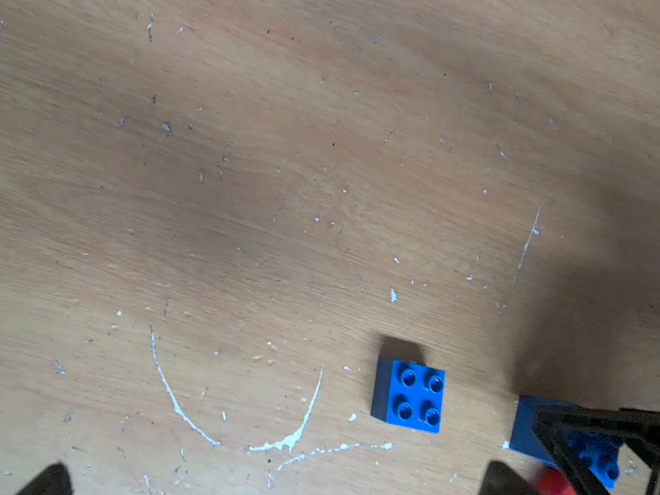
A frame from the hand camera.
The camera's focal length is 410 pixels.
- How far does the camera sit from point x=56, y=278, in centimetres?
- Maybe 20.2 centimetres.
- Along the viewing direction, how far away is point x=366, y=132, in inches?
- 11.1 inches.
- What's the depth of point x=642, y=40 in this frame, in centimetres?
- Maybe 38.3 centimetres.
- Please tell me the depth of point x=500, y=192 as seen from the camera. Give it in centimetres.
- Close to 30.7 centimetres.
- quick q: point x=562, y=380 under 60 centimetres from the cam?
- Yes.
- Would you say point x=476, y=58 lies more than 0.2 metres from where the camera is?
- Yes.
